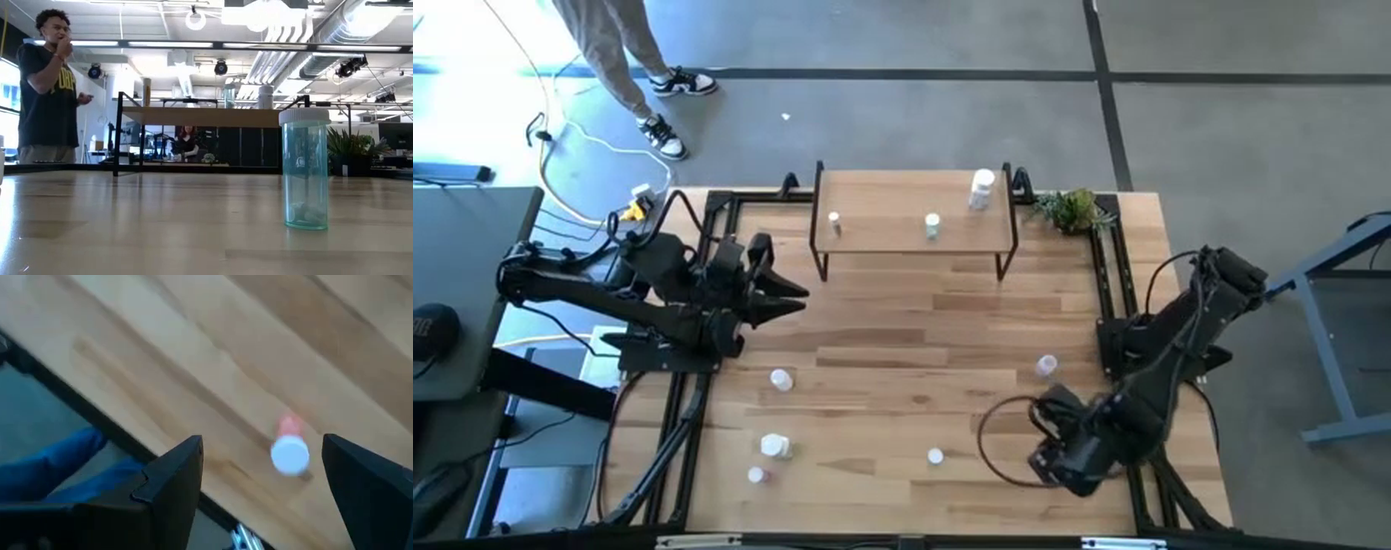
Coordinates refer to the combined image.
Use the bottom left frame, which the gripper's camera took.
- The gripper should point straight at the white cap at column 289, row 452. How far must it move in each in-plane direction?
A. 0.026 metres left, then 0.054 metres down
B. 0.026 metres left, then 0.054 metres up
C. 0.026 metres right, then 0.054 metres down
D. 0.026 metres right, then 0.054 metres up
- C
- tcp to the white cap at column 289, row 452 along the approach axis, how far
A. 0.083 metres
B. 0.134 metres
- A
